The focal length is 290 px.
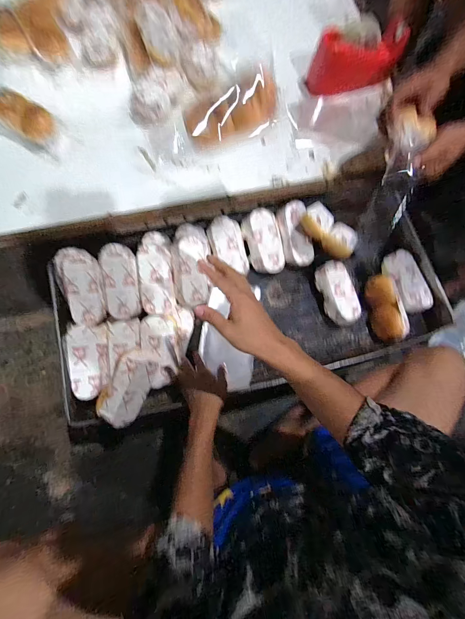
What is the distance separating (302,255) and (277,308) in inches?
5.43

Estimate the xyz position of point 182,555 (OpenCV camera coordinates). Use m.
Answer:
(-0.059, 0.292, 0.342)

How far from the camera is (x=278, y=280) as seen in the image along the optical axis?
698 millimetres

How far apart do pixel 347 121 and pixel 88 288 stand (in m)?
0.71

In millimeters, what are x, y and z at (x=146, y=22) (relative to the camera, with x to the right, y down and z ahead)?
(-174, -583, 595)

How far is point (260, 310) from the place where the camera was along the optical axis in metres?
0.36

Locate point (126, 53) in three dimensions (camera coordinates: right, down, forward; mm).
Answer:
(-248, -599, 686)

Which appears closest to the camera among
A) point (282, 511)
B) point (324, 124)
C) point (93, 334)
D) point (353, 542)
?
point (353, 542)

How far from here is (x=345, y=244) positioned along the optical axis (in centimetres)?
59.7

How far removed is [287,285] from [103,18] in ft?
2.45

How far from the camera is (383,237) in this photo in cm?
68.5

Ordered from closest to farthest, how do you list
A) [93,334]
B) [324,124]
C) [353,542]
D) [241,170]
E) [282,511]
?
[353,542], [282,511], [93,334], [241,170], [324,124]

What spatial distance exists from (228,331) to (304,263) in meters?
0.40

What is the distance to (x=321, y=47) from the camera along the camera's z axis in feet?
2.14

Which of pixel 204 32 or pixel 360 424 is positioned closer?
pixel 360 424

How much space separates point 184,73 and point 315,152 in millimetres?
342

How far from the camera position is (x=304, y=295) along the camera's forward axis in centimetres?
69.5

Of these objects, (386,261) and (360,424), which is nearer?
(360,424)

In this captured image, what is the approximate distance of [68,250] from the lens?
1.993 feet

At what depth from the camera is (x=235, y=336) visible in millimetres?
351

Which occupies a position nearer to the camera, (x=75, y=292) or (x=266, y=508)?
(x=266, y=508)

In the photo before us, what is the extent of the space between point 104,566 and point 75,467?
22.7cm

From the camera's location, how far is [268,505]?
17.72 inches
